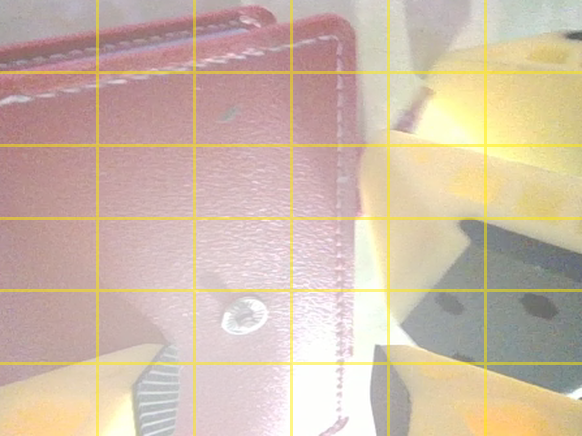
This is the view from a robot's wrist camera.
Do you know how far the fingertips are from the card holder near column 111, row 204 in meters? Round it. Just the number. 0.04
